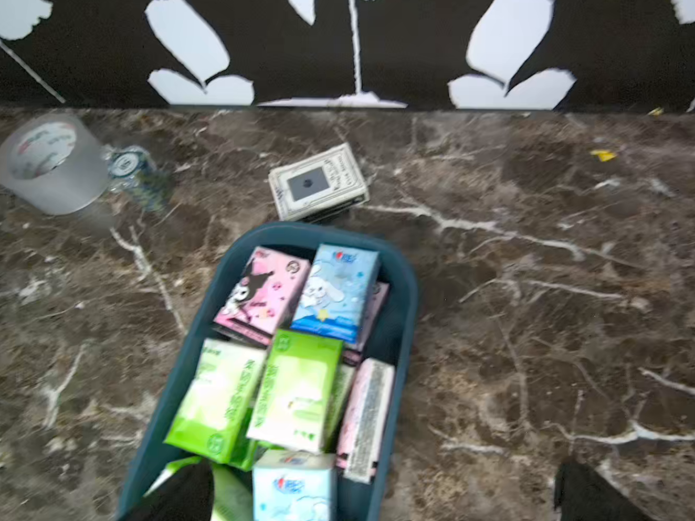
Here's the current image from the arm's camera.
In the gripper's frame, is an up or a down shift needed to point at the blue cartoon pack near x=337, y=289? You'd move down.
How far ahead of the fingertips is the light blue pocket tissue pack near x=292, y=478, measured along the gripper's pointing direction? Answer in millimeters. Approximately 92 millimeters.
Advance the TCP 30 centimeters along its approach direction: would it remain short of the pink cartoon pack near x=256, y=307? no
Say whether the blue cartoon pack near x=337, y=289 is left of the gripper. yes
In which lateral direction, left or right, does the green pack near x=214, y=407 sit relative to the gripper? That's left.
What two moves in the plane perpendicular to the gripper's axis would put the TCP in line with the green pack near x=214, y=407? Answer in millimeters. Move 118 millimeters left and 101 millimeters down.
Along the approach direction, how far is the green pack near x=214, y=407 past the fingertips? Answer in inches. Around 4.8 inches to go.
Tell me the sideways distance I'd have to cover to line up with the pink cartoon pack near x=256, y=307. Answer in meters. My estimate is 0.098 meters left.
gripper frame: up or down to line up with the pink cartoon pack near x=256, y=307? Move down.
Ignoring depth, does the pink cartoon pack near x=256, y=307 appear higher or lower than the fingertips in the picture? The pink cartoon pack near x=256, y=307 is higher in the picture.
